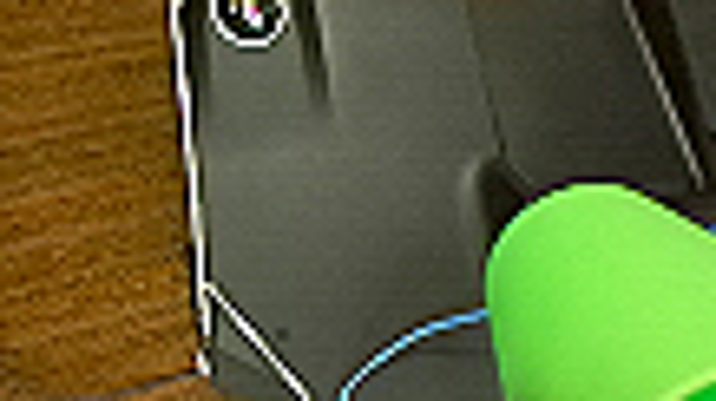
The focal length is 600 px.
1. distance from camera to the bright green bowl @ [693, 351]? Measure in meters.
0.097 meters
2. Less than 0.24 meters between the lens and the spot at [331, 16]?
no
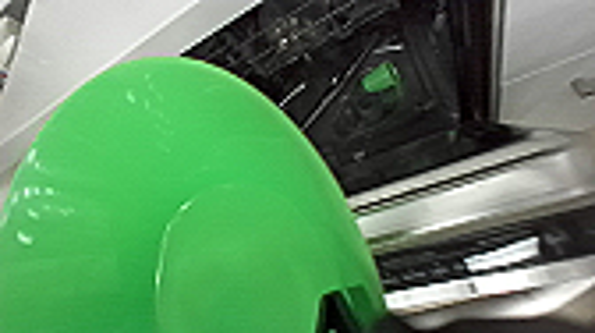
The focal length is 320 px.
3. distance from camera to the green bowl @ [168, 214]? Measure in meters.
0.198 meters
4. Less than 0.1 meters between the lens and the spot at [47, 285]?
no
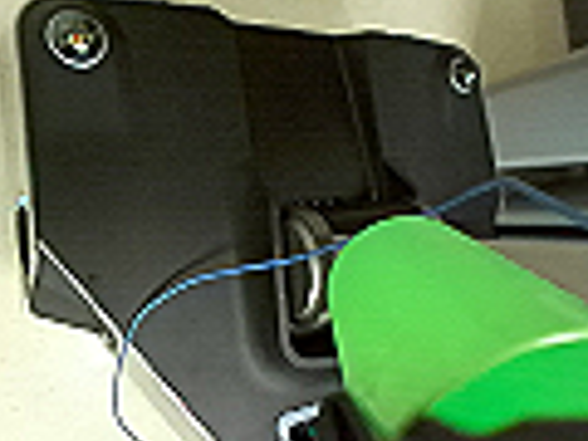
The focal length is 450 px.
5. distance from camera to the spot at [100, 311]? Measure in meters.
0.415 meters
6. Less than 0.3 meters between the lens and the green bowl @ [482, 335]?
yes
